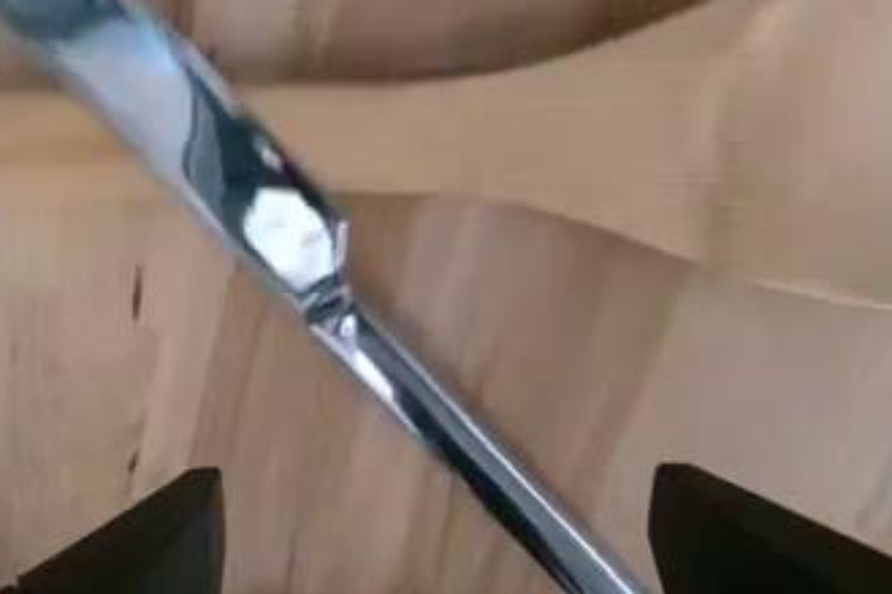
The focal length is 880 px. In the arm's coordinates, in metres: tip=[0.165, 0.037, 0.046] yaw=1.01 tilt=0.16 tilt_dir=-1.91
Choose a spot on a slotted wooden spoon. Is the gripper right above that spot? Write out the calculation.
Slotted wooden spoon: pixel (624, 117)
Where the gripper would land: (481, 328)
Error right in the image ≈ 0.022 m
Error up in the image ≈ 0.039 m
Image right, in the arm's axes = (cos(yaw), sin(yaw)) = (cos(1.01), sin(1.01)) = (0.532, 0.847)
Image up, in the arm's axes = (-sin(yaw), cos(yaw)) = (-0.847, 0.532)
Move = error right × image right + error up × image up = 0.022 × (0.532, 0.847) + 0.039 × (-0.847, 0.532) = (-0.021, 0.039) m
New position = tip + move = (0.165, 0.037) + (-0.021, 0.039) = (0.144, 0.076) m
Length of the move = √((-0.021)² + 0.039²) = 0.044 m
Lined up (within 0.02 m)? 0.044 ≥ 0.02, so no
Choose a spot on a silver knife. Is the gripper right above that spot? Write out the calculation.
Silver knife: pixel (272, 226)
Where the gripper would land: (481, 328)
Error right in the image ≈ -0.039 m
Error up in the image ≈ 0.018 m
Image right, in the arm's axes = (cos(yaw), sin(yaw)) = (cos(1.01), sin(1.01)) = (0.532, 0.847)
Image up, in the arm's axes = (-sin(yaw), cos(yaw)) = (-0.847, 0.532)
Move = error right × image right + error up × image up = -0.039 × (0.532, 0.847) + 0.018 × (-0.847, 0.532) = (-0.036, -0.023) m
New position = tip + move = (0.165, 0.037) + (-0.036, -0.023) = (0.129, 0.014) m
Length of the move = √((-0.036)² + (-0.023)²) = 0.043 m
Lined up (within 0.02 m)? 0.043 ≥ 0.02, so no
